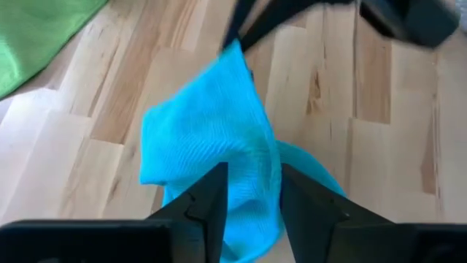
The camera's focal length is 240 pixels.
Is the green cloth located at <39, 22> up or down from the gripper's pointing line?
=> Up.
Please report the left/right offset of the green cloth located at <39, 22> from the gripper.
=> Left by 235 millimetres.
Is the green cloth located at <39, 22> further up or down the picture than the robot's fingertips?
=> Up.
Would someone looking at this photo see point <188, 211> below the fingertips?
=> Yes.
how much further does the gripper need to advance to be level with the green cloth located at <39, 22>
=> 198 millimetres.
